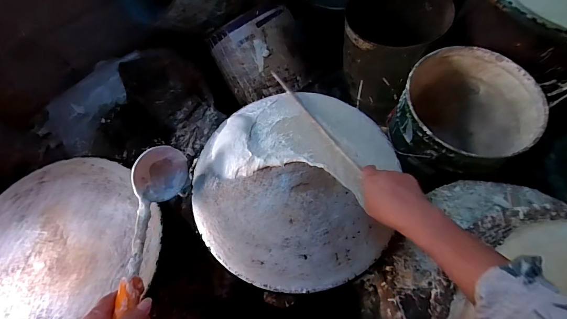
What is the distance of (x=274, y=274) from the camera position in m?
0.514

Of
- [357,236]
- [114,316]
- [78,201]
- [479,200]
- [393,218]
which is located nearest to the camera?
[114,316]

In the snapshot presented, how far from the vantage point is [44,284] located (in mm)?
522

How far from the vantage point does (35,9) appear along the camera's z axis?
0.826 m

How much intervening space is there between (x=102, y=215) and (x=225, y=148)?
0.819 feet

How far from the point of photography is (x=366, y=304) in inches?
36.63

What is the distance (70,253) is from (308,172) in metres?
0.432

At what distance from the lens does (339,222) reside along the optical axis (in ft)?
1.747

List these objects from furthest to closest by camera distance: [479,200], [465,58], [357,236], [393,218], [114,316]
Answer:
[465,58], [479,200], [357,236], [393,218], [114,316]

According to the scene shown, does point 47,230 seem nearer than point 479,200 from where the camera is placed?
Yes

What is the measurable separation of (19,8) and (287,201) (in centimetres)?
85.4

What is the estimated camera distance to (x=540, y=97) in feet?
2.239

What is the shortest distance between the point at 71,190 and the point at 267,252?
0.394m

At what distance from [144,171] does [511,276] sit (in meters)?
0.517

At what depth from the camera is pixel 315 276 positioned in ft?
1.659

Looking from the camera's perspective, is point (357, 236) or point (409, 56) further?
point (409, 56)

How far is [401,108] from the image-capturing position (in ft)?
2.481

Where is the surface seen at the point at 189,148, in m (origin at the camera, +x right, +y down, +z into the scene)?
(-0.257, -0.029, 0.873)

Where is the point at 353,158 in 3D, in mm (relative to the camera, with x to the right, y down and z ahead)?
(129, -2, 580)

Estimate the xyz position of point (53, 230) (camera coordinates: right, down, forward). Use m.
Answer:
(-0.409, 0.126, 0.564)

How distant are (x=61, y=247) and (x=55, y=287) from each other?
0.217 ft

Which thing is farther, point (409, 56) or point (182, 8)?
point (409, 56)

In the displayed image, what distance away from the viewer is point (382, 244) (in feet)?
1.705
